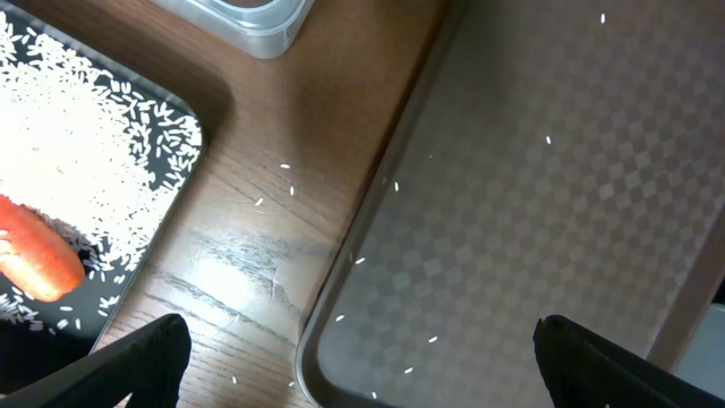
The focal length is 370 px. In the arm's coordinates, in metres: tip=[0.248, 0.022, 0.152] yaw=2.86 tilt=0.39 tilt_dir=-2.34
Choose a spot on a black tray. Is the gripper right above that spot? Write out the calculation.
Black tray: pixel (41, 350)
Where the gripper would land: (319, 228)
Gap right in the picture ≈ -0.174 m
Gap up in the picture ≈ -0.073 m
Picture right, in the arm's axes = (cos(yaw), sin(yaw)) = (cos(2.86), sin(2.86)) = (-0.961, 0.278)
Picture up, in the arm's axes = (-sin(yaw), cos(yaw)) = (-0.278, -0.961)
Move = gap right × picture right + gap up × picture up = -0.174 × (-0.961, 0.278) + (-0.073) × (-0.278, -0.961) = (0.188, 0.022) m
New position = tip + move = (0.248, 0.022) + (0.188, 0.022) = (0.436, 0.044) m
Distance to move = √(0.188² + 0.022²) = 0.189 m
Lined up (within 0.02 m)? 0.189 ≥ 0.02, so no
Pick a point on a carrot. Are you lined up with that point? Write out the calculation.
Carrot: pixel (41, 266)
Where the gripper would land: (319, 228)
Gap right in the picture ≈ -0.158 m
Gap up in the picture ≈ -0.015 m
Picture right, in the arm's axes = (cos(yaw), sin(yaw)) = (cos(2.86), sin(2.86)) = (-0.961, 0.278)
Picture up, in the arm's axes = (-sin(yaw), cos(yaw)) = (-0.278, -0.961)
Move = gap right × picture right + gap up × picture up = -0.158 × (-0.961, 0.278) + (-0.015) × (-0.278, -0.961) = (0.156, -0.030) m
New position = tip + move = (0.248, 0.022) + (0.156, -0.030) = (0.404, -0.008) m
Distance to move = √(0.156² + (-0.030)²) = 0.159 m
Lined up (within 0.02 m)? 0.159 ≥ 0.02, so no
